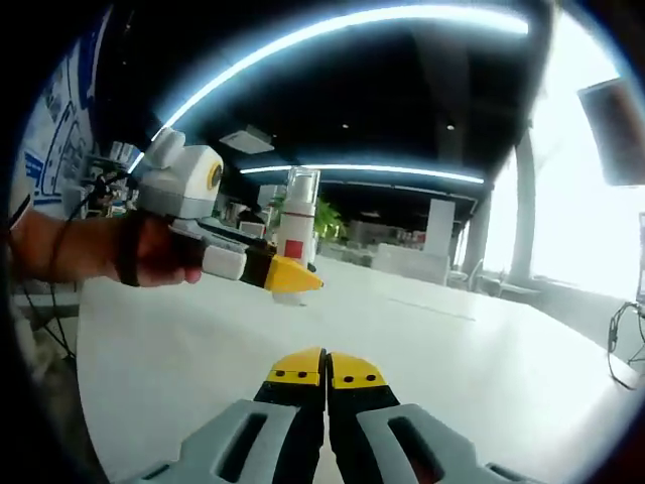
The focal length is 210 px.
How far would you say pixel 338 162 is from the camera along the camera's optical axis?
161.57 inches

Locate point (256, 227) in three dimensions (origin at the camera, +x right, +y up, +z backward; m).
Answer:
(-1.198, 0.354, -3.290)

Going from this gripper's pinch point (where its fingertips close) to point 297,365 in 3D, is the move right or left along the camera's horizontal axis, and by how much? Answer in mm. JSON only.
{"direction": "left", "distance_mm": 26}

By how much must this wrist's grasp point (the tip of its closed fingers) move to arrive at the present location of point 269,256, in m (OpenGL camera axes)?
(-0.057, 0.050, -0.026)

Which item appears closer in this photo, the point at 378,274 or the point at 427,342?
the point at 427,342

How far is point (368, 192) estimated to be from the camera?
5.15m

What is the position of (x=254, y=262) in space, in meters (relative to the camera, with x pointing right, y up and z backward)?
(-0.056, -0.010, -0.150)

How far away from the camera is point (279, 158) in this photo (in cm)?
427.7

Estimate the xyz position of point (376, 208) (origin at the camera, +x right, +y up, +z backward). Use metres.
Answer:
(1.115, 1.016, -5.147)

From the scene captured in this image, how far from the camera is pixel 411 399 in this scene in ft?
0.44

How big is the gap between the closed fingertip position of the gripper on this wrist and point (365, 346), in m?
0.12

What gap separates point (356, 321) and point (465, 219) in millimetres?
5598

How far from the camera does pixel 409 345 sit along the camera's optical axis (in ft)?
0.81

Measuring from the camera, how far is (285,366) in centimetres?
8.2

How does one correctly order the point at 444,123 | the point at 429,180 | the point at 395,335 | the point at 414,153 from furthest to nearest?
the point at 429,180 → the point at 414,153 → the point at 444,123 → the point at 395,335

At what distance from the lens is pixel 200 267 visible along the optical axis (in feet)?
0.45

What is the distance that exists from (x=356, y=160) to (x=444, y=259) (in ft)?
10.90

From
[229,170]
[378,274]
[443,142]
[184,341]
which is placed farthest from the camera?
[229,170]

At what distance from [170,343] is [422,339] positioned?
0.31 metres

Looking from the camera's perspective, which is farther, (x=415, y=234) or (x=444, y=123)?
(x=415, y=234)

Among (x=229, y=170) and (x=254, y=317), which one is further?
(x=229, y=170)

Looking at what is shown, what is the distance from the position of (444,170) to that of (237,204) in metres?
4.70

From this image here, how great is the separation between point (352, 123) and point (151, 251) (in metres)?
3.30

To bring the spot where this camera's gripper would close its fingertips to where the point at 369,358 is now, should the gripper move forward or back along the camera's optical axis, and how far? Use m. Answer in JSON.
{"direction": "forward", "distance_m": 0.076}

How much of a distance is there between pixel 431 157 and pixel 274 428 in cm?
388.4

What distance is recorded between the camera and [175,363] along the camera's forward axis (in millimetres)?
113

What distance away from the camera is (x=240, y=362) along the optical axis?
0.15 metres
